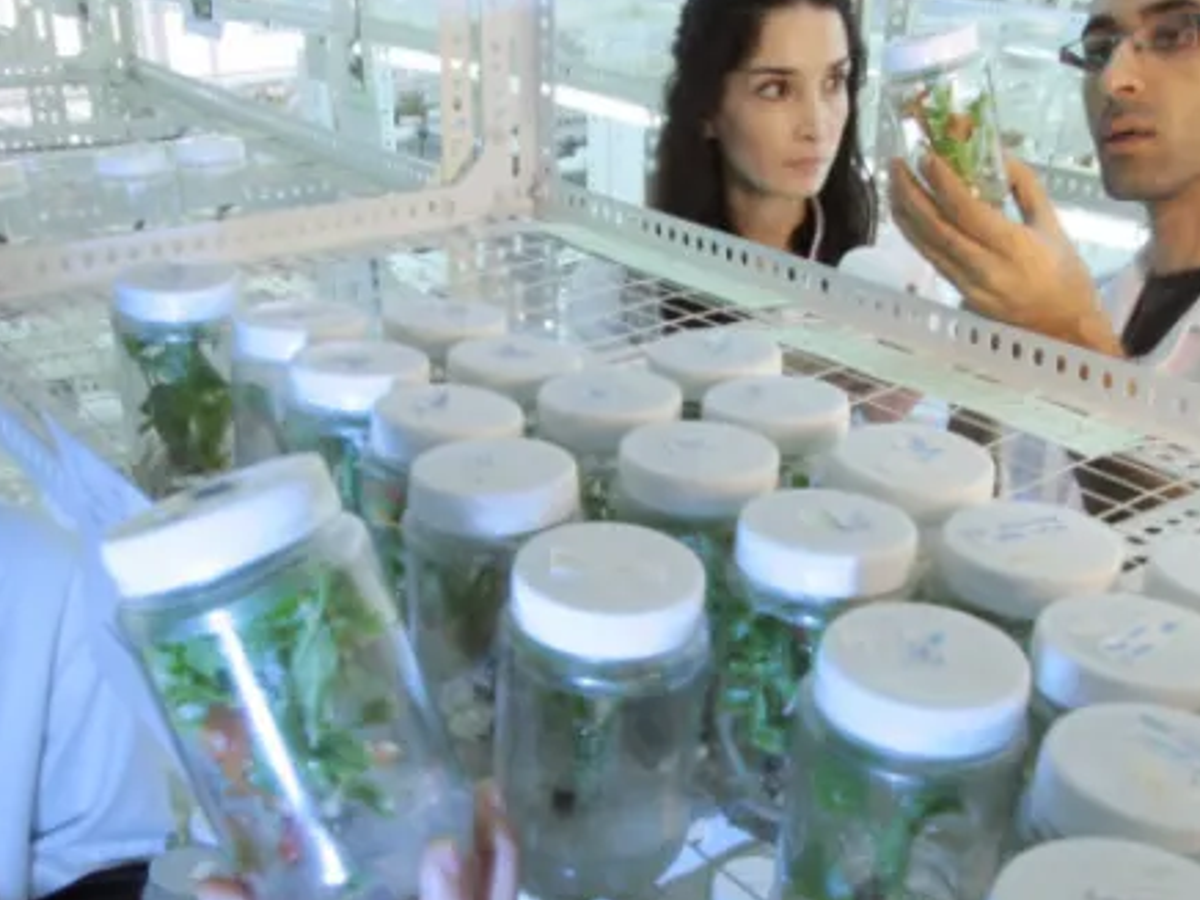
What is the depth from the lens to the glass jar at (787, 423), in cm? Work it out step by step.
Edges: (705, 393), (810, 467)
Physical span across the line of sight ≈ 8.2 cm
Span in pixels = √((810 − 705)² + (467 − 393)²) = 128 px
Focal length ≈ 1380 px
Depth = focal length × physical span / span in pixels = 1380 × 8.2 / 128 = 88.4 cm
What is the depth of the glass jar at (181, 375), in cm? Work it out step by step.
Edges: (171, 265), (171, 486)
Physical span across the line of sight ≈ 17.6 cm
Span in pixels = 486 − 265 = 221 px
Depth = focal length × physical span / span in pixels = 1380 × 17.6 / 221 = 109.9 cm
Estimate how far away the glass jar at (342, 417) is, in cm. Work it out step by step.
Edges: (425, 358), (344, 503)
Physical span across the line of sight ≈ 11.1 cm
Span in pixels = √((425 − 344)² + (503 − 358)²) = 166 px
Depth = focal length × physical span / span in pixels = 1380 × 11.1 / 166 = 92.3 cm
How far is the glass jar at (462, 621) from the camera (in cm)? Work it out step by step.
Edges: (571, 456), (462, 761)
Physical span across the line of sight ≈ 18.0 cm
Span in pixels = √((571 − 462)² + (761 − 456)²) = 324 px
Depth = focal length × physical span / span in pixels = 1380 × 18.0 / 324 = 76.7 cm
